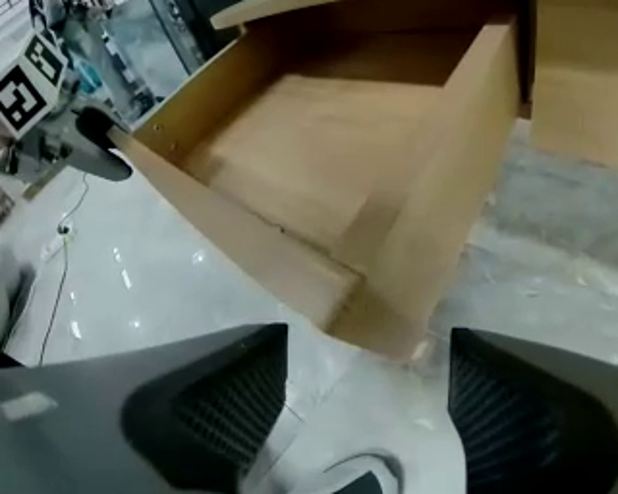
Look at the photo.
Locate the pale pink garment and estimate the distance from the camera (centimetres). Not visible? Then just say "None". None
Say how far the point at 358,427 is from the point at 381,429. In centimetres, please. 3.3
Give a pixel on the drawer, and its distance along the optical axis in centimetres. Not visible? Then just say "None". 309,151, 24.2 cm
